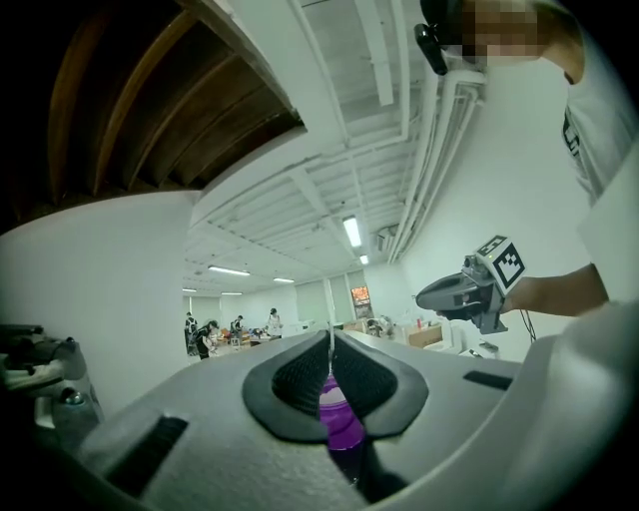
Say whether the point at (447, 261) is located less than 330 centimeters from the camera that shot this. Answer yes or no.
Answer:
Yes.
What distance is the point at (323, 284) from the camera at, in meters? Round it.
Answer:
Close to 5.39 meters.
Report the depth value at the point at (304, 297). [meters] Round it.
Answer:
That's 5.49 meters.
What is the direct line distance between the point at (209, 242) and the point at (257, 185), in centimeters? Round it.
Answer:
Straight line: 194 centimeters.
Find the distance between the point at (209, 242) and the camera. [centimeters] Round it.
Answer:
It's roughly 242 centimeters from the lens.
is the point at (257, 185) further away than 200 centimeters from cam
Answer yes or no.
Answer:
No.
